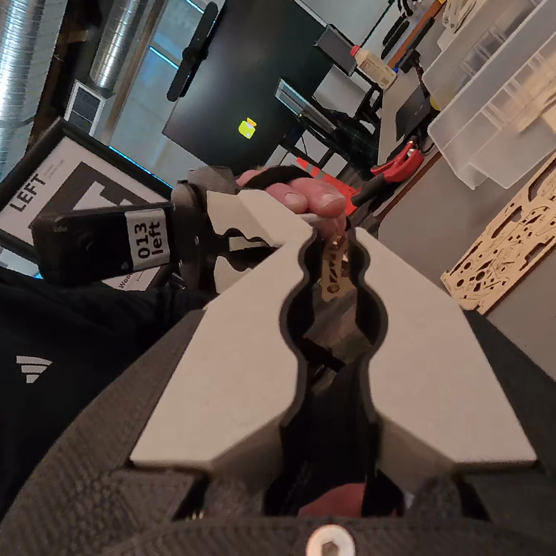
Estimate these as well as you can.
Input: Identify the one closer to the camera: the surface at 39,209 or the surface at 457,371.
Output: the surface at 457,371
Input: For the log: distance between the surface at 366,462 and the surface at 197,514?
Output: 295 mm
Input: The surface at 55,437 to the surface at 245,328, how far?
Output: 260 mm
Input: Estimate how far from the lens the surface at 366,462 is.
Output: 322 mm
